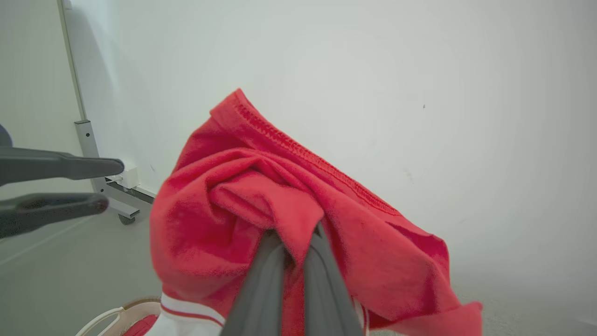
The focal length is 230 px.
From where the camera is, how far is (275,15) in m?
0.535

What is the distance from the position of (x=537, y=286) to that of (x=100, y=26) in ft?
5.028

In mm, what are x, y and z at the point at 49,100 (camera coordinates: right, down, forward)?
(-751, -256, 648)

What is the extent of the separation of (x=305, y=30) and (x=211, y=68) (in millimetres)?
300

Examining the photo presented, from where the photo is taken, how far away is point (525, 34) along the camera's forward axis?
0.387 metres

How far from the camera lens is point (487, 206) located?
526 millimetres

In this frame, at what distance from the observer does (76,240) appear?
782mm

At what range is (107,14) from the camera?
709 millimetres

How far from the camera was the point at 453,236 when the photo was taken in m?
0.585

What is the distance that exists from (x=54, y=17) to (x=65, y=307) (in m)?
0.815

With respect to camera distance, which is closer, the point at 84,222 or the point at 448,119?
the point at 448,119

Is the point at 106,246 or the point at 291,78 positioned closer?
the point at 291,78

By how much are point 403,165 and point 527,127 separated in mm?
249

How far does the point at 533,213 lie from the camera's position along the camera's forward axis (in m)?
0.494

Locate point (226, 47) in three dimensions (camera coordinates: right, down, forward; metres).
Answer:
(-0.192, -0.372, 0.611)

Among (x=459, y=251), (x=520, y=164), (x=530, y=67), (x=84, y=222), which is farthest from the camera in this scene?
(x=84, y=222)

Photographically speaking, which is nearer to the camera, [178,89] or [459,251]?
[459,251]

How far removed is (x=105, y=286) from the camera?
654 millimetres

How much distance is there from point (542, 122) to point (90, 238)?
1.328 meters

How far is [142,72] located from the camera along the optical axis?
75.4cm

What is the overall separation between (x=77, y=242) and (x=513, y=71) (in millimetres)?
1309

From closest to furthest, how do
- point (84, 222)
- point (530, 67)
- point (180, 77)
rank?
1. point (530, 67)
2. point (180, 77)
3. point (84, 222)

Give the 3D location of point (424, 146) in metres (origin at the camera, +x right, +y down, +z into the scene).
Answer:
(0.295, -0.091, 0.529)
